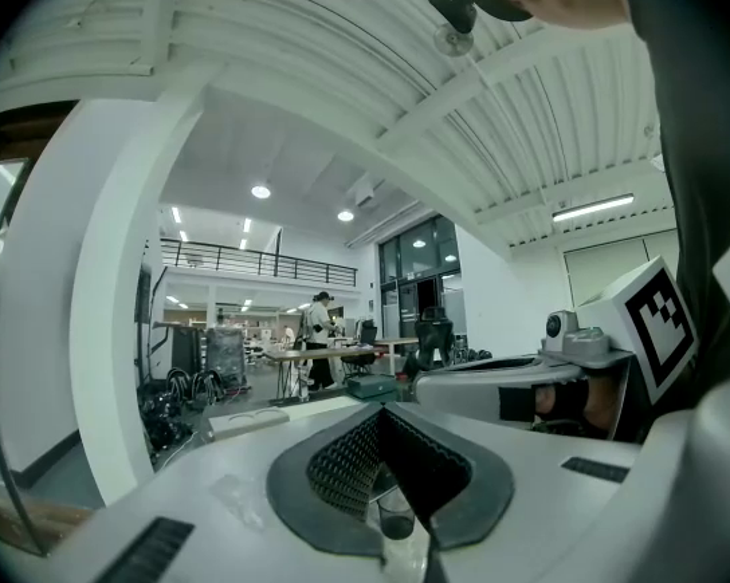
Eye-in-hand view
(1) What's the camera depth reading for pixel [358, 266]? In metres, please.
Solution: 8.59 m.
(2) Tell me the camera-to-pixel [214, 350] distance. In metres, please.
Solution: 2.55 m.
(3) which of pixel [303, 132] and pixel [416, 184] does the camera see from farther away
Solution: Pixel [416, 184].
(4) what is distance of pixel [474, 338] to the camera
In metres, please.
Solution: 4.38 m.
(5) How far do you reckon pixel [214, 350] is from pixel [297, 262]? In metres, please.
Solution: 5.10 m.
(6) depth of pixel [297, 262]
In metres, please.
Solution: 7.27 m.
